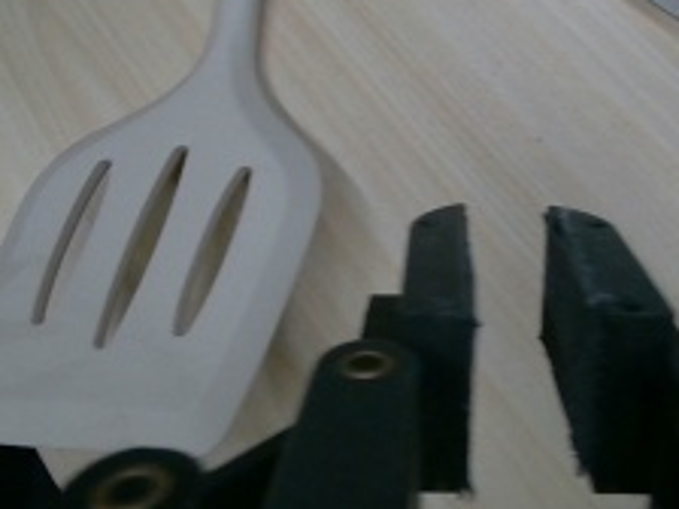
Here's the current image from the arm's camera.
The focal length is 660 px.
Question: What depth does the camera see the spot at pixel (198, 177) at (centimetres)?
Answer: approximately 17.7 cm

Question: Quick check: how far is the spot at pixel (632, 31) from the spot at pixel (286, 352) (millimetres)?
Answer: approximately 139 mm

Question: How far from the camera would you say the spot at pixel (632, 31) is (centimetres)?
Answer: approximately 18.6 cm

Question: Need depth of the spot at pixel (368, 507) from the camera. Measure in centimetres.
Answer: approximately 5.4 cm

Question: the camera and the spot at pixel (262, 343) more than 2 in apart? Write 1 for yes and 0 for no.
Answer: 1

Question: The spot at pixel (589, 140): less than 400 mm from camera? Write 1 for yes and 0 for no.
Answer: 1

